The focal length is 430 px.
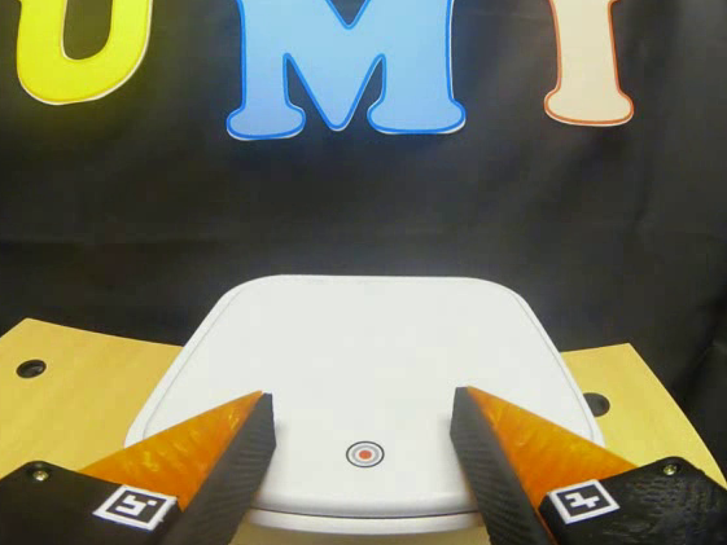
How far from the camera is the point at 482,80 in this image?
19.16 inches

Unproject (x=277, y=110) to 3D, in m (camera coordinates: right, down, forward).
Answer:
(-0.113, -0.237, 0.496)

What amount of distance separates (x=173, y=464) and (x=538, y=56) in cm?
62.2

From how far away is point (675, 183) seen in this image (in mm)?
549

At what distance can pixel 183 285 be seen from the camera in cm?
60.9

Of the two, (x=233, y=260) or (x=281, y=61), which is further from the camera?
(x=233, y=260)

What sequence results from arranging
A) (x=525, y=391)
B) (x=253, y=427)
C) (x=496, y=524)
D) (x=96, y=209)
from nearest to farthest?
(x=496, y=524)
(x=253, y=427)
(x=525, y=391)
(x=96, y=209)

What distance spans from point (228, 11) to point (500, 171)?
0.458 meters

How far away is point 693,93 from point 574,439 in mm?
734

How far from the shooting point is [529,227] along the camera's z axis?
58.0cm

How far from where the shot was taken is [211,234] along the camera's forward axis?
1.881ft

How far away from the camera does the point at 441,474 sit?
13.6 centimetres

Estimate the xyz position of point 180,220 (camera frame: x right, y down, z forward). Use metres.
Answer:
(-0.267, -0.080, 0.563)

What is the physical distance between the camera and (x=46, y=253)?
0.571m

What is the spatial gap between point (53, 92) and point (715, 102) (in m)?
1.110

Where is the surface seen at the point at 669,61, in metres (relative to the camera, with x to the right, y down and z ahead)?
(0.510, -0.373, 0.461)

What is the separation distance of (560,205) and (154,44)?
651 millimetres

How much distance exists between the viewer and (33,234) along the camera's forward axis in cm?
55.2

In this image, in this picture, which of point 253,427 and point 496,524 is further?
point 253,427

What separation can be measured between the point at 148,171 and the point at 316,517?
0.562 metres

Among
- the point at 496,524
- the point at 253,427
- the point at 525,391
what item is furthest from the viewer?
the point at 525,391

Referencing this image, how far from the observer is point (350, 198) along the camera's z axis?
1.819ft
